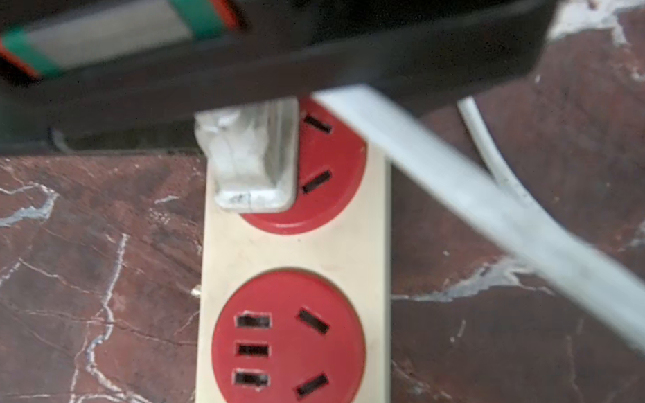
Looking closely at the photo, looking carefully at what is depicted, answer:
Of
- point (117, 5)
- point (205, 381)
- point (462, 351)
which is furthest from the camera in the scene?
point (462, 351)

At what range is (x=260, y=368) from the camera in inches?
4.20

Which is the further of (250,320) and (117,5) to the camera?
(250,320)

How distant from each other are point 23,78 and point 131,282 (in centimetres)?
9.6

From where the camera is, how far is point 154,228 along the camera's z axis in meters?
0.15

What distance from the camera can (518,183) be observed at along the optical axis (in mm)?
147

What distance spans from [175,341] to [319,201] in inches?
2.60

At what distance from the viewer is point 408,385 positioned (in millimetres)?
133

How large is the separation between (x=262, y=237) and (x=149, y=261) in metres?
0.05

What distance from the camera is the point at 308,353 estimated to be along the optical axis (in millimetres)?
107

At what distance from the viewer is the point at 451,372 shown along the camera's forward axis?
13.4 cm

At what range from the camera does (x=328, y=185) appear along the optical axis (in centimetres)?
11.7

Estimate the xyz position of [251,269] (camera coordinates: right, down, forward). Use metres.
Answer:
(-0.018, 0.016, 0.116)

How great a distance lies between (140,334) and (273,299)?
0.193 feet

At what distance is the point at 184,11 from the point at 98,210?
4.84 inches

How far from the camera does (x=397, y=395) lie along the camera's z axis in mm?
132

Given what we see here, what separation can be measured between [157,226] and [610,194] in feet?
0.44

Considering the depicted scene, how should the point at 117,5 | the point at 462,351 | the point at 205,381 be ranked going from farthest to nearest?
the point at 462,351
the point at 205,381
the point at 117,5

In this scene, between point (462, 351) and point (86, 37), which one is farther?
point (462, 351)

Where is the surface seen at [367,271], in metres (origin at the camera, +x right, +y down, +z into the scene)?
(0.010, 0.016, 0.114)

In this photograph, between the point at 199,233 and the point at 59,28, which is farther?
the point at 199,233

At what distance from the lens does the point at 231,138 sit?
9.6cm

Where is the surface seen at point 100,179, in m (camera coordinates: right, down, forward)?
(-0.079, -0.007, 0.157)
